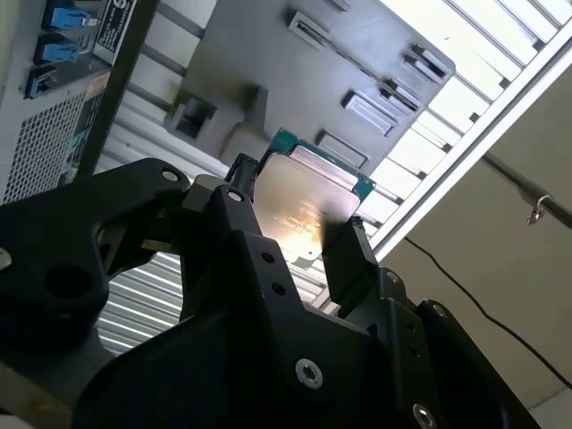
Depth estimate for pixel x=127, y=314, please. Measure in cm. about 51.0 centimeters
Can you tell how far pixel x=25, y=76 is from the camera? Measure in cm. about 19.0 centimeters
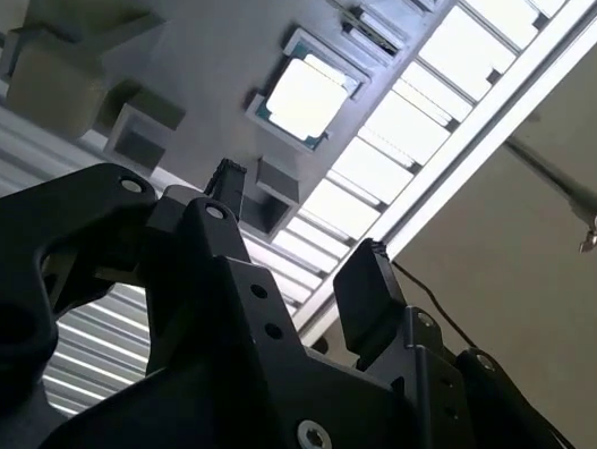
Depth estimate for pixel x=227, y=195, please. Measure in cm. about 13.5 centimeters
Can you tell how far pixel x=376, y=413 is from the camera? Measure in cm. about 7.8 centimeters
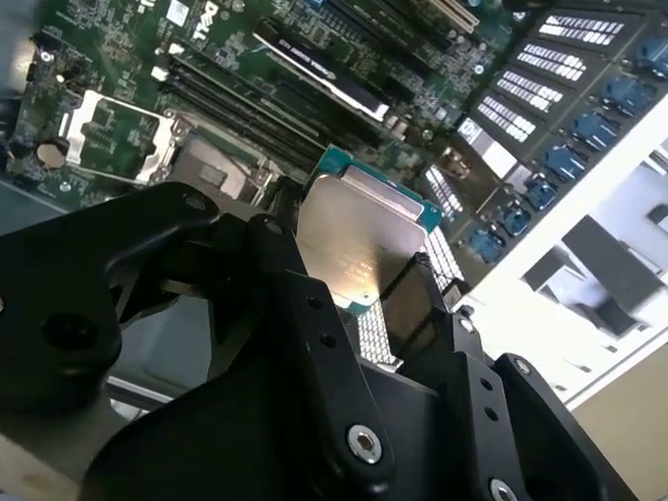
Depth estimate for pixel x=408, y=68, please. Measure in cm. about 31.2 centimeters
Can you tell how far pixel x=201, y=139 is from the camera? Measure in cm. about 33.4 centimeters
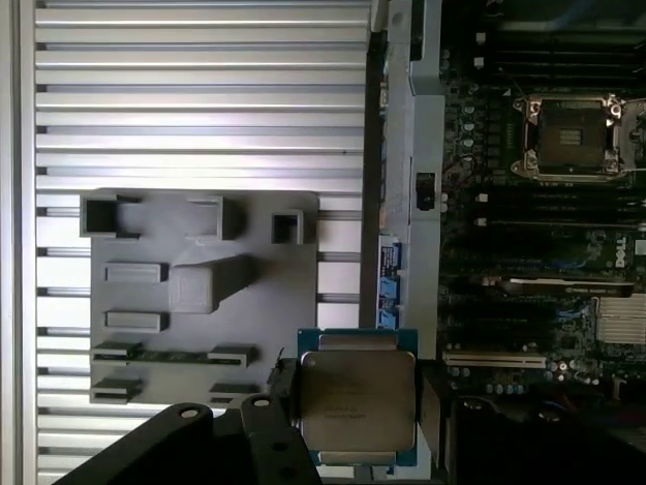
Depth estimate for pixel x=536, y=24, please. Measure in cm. about 35.2 centimeters
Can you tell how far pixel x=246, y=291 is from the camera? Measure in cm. about 38.7 centimeters
